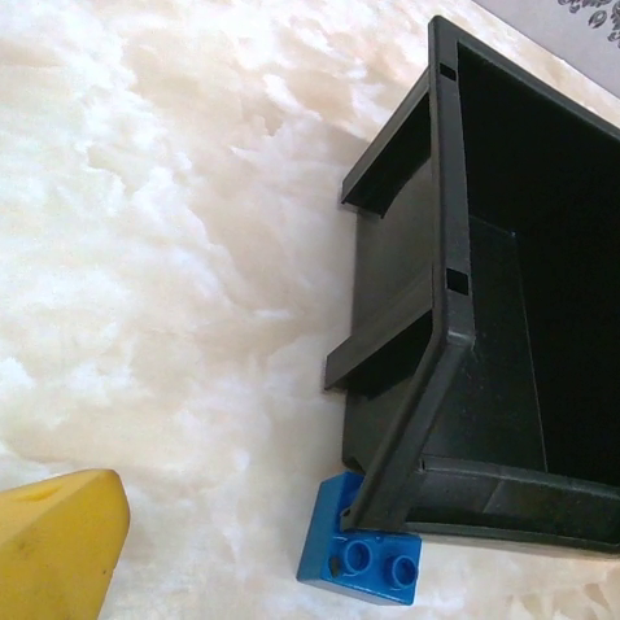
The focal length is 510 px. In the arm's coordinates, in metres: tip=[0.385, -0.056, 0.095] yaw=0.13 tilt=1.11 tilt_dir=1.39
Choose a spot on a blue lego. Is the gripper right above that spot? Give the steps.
Blue lego: pixel (371, 567)
Going straight down, the gripper lands at: (238, 550)
Offset right in the image ~ 0.034 m
Offset up in the image ~ -0.004 m
Image right, in the arm's axes = (cos(yaw), sin(yaw)) = (cos(0.13), sin(0.13)) = (0.992, 0.130)
Image up, in the arm's axes = (-sin(yaw), cos(yaw)) = (-0.130, 0.992)
Move = offset right * image right + offset up * image up = 0.034 * (0.992, 0.130) + (-0.004) * (-0.130, 0.992) = (0.034, 0.000) m
Goal = tip + move = (0.385, -0.056) + (0.034, 0.000) = (0.419, -0.056) m
Distance to move = sqrt(0.034**2 + 0.000**2) = 0.034 m
Lined up (within 0.02 m)? 0.034 >= 0.02, so no
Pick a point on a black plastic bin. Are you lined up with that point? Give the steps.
Black plastic bin: pixel (523, 363)
Going straight down, the gripper lands at: (238, 550)
Offset right in the image ~ 0.125 m
Offset up in the image ~ 0.093 m
Image right, in the arm's axes = (cos(yaw), sin(yaw)) = (cos(0.13), sin(0.13)) = (0.992, 0.130)
Image up, in the arm's axes = (-sin(yaw), cos(yaw)) = (-0.130, 0.992)
Move = offset right * image right + offset up * image up = 0.125 * (0.992, 0.130) + 0.093 * (-0.130, 0.992) = (0.112, 0.109) m
Goal = tip + move = (0.385, -0.056) + (0.112, 0.109) = (0.497, 0.053) m
Distance to move = sqrt(0.112**2 + 0.109**2) = 0.156 m
Lined up (within 0.02 m)? 0.156 >= 0.02, so no
